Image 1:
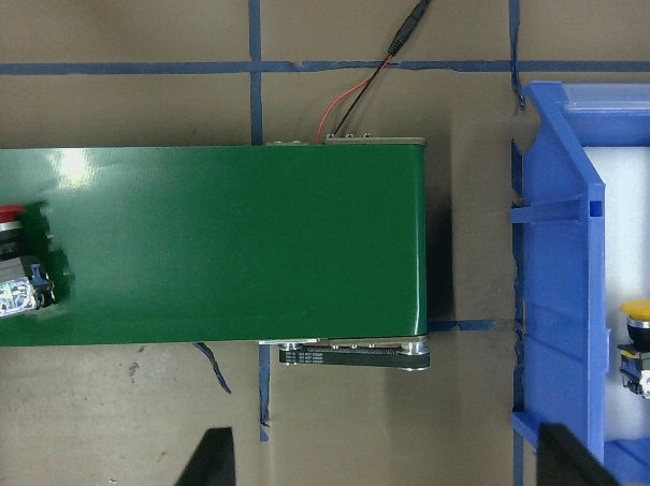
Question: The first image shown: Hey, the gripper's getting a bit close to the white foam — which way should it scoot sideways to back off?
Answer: Left.

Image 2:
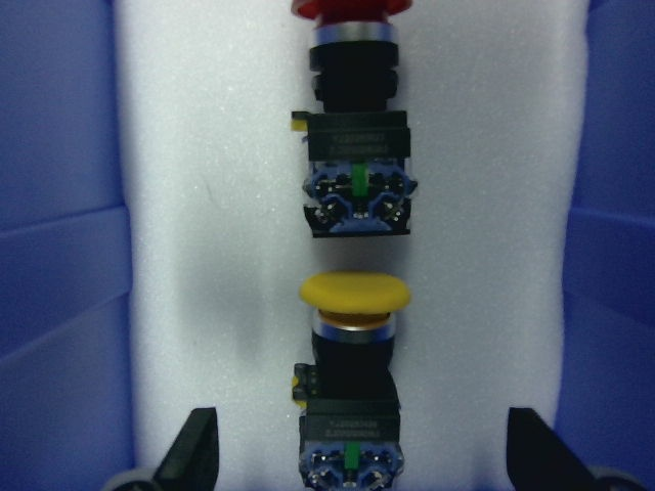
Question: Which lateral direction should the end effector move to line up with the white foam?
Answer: Left.

